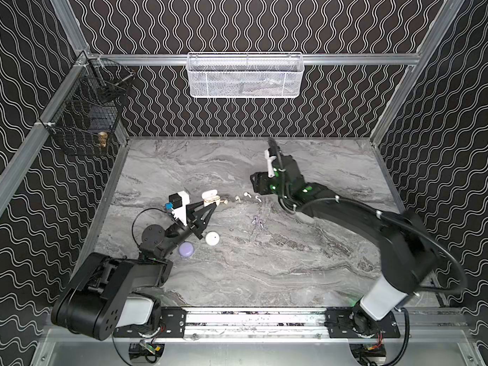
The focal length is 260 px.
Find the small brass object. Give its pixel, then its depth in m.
(102, 136), 0.828 m
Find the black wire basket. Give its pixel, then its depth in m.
(85, 115), 0.948 m
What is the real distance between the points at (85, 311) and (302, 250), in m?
0.671
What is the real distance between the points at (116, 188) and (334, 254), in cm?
85.8
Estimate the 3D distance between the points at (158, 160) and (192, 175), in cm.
17.8
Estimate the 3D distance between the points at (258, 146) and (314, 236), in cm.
47.1
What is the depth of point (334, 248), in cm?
90.7
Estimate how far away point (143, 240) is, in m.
0.645
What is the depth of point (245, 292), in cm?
81.8
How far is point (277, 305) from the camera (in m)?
0.795
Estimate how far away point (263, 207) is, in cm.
100.2
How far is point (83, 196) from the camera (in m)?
0.960
